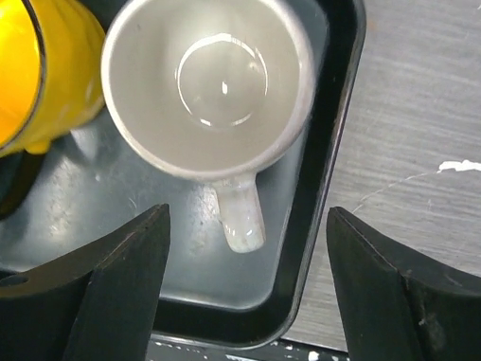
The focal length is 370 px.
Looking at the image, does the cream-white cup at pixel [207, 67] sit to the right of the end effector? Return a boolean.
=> false
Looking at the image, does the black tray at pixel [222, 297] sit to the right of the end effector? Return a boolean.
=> false
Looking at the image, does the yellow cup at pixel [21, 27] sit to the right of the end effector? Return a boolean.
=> false
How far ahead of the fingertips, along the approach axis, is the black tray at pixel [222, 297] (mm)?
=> 15
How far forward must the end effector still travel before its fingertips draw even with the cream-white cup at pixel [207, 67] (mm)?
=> 97
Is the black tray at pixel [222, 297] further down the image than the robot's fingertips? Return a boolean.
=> true
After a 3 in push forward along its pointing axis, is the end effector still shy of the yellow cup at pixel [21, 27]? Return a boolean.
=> true
